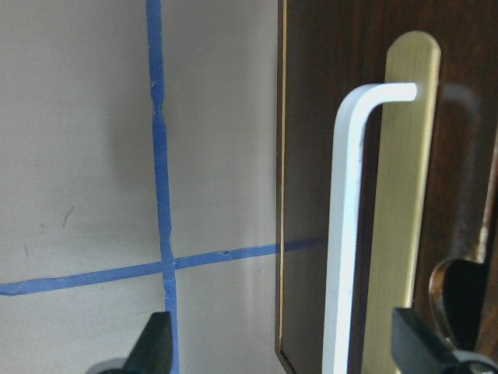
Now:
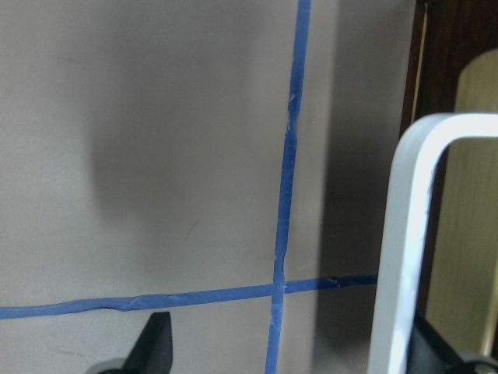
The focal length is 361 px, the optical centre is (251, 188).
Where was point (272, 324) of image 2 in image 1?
[167, 298]
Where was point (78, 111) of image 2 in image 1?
out of view
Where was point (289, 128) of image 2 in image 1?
[154, 113]
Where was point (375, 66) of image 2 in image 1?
[239, 47]
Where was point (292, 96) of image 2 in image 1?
[153, 82]
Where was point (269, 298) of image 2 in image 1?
[160, 274]
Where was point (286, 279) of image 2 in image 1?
[175, 256]
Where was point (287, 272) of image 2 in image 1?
[175, 249]
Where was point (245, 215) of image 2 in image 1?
[122, 200]
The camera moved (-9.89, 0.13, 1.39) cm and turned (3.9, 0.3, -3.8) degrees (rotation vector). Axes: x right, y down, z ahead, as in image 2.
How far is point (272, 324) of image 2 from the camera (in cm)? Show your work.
In image 1: (167, 298)
Lens distortion: small
Without the rotation = (167, 298) rotated by (-3.9, -0.3, 3.8) degrees = (155, 320)
Shift in x = 155 - 272 = -117 px
Pixels from centre = 155 - 251 = -96 px
Depth = (focal length * move right - pixels from centre * move ahead) / shift = (361 * (-9.89) - (-96) * 1.39) / (-117) = (-3570.29 - (-133.44)) / (-117) = -3436.85 / (-117) = 29.4 cm
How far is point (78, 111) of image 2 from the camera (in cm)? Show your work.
In image 1: out of view, so can't triangulate
Depth by eye ≈ 21.8 cm
